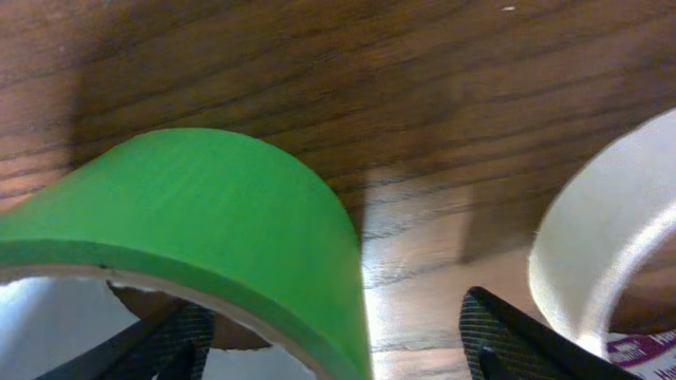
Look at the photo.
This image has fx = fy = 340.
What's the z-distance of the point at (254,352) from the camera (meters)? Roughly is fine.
0.12
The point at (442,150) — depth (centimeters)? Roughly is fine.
9
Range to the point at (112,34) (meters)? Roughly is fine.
0.08
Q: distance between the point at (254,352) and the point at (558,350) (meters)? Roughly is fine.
0.10
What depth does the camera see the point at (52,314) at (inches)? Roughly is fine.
3
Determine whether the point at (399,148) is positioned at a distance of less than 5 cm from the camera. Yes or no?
No
